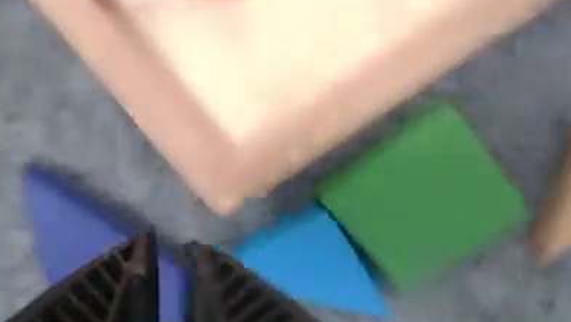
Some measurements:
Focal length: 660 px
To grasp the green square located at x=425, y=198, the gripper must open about 4 cm.
